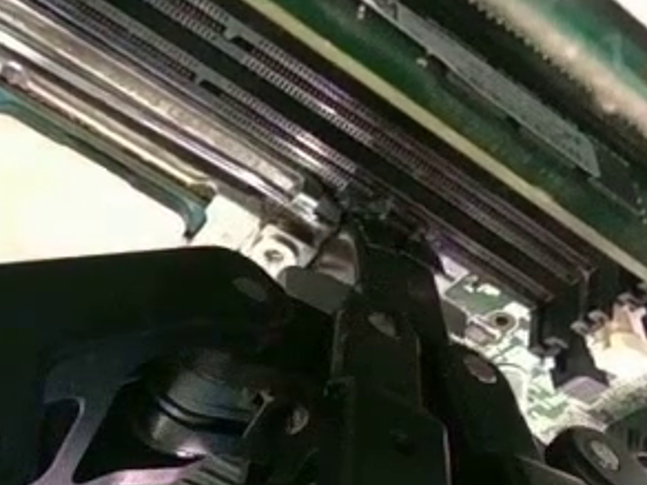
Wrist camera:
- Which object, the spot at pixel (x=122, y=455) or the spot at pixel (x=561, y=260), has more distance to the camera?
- The spot at pixel (x=561, y=260)
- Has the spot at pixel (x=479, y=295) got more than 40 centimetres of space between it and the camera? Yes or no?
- No
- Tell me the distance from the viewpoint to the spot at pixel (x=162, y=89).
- 14.2 centimetres
